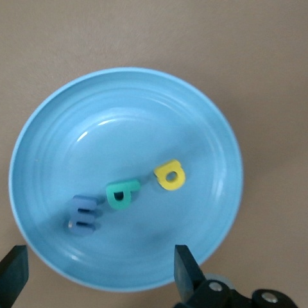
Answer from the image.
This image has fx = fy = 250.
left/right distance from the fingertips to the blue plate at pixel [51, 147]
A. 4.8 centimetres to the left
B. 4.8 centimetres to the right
A. 4.8 centimetres to the left
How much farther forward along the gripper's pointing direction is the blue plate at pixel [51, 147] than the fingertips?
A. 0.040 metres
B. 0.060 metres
B. 0.060 metres
